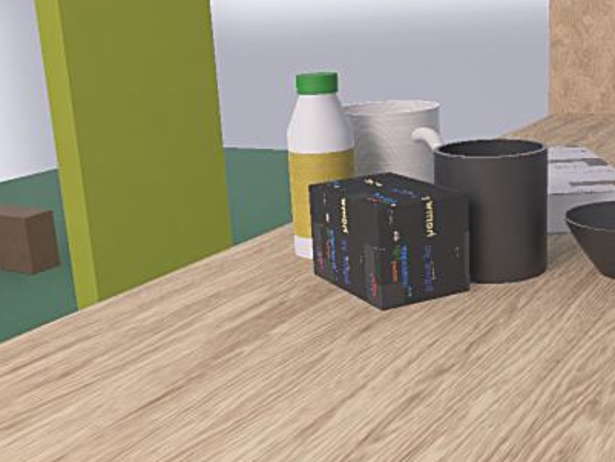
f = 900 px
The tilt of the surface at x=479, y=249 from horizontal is 90°.
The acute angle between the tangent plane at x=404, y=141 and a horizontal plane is 89°.
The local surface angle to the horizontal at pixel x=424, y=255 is 90°.
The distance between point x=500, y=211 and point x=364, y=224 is 90 mm.
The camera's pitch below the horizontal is 14°.
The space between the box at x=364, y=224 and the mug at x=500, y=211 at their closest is 5 mm.
